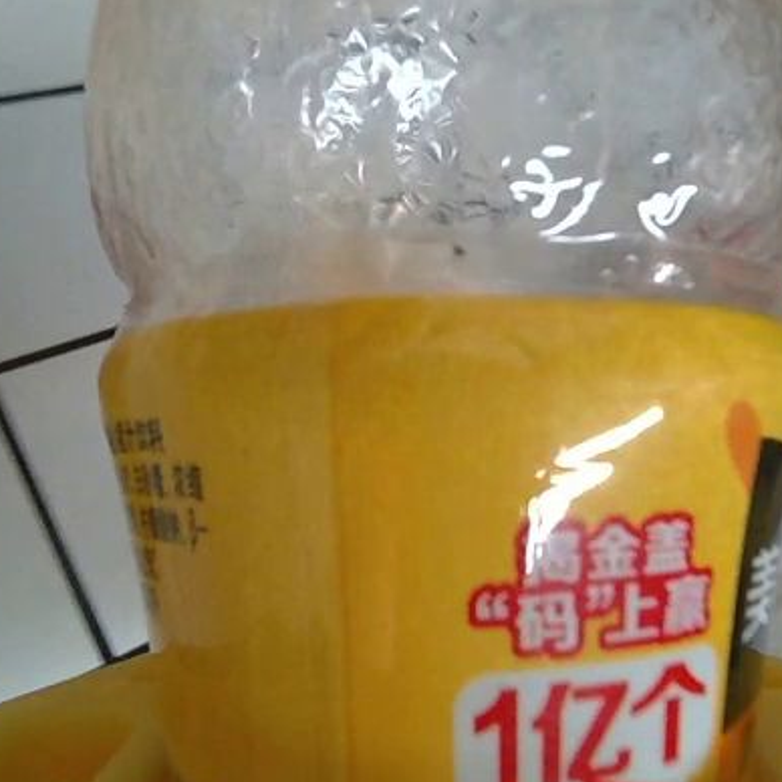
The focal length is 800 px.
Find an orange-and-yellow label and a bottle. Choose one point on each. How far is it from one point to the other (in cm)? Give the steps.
Orange-and-yellow label: at (456, 539), depth: about 4.2 cm
Bottle: at (549, 474), depth: about 4.3 cm
Difference in the image plane: about 0.6 cm
Depth difference = 4.3 - 4.2 = 0.1 cm
Distance = sqrt(difference in the image plane^2 + depth difference^2) = sqrt(0.6^2 + 0.1^2) = 0.6 cm
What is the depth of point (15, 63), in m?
0.294
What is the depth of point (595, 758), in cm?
4.5
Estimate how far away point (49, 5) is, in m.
0.310
